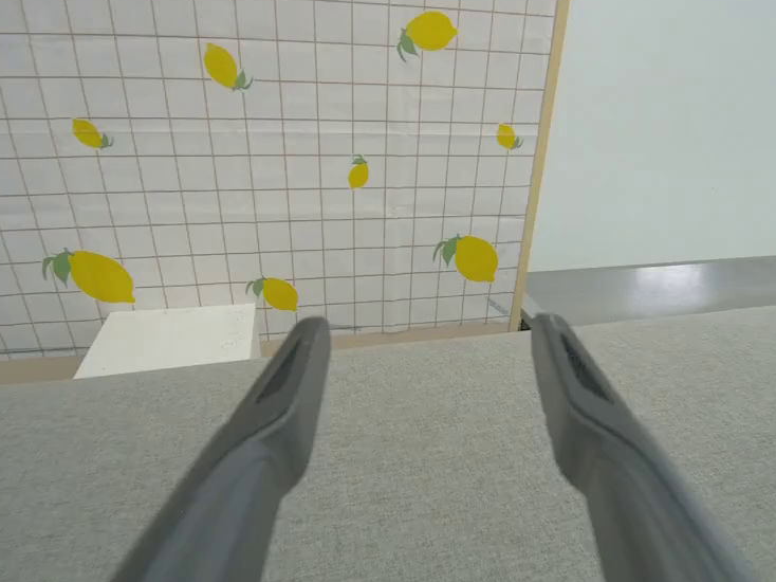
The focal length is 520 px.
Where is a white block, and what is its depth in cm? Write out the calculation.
Location: (170, 341)
Endpoints: (91, 346), (256, 327)
Span in the image = sqrt((256 - 91)^2 + (346 - 327)^2) = 166 px
Real span ≈ 22.5 cm
Depth = focal length * real span / span in the image = 520 * 22.5 / 166 = 70.5 cm
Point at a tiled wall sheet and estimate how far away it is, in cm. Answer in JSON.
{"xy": [109, 145], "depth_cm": 67.6}
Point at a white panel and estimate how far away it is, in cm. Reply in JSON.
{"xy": [742, 92], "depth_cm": 106.0}
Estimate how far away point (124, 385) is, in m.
0.320
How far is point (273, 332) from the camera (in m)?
0.859
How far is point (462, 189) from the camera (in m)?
0.818
